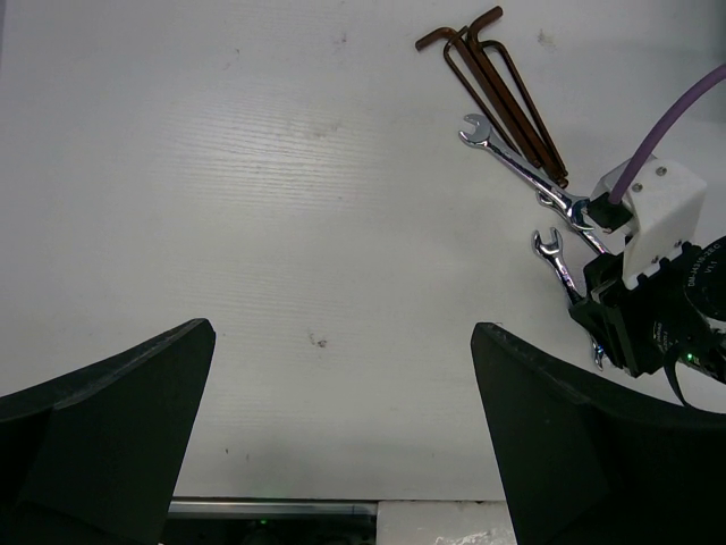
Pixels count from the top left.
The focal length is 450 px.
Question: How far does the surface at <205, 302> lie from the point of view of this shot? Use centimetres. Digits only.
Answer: 37.8

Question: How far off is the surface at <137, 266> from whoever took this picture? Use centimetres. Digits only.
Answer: 37.3

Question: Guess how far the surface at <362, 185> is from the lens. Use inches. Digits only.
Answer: 15.5

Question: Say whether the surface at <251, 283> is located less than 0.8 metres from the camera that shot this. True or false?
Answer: true

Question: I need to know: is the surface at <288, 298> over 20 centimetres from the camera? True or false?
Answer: true

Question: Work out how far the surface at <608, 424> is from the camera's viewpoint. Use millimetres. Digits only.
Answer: 69

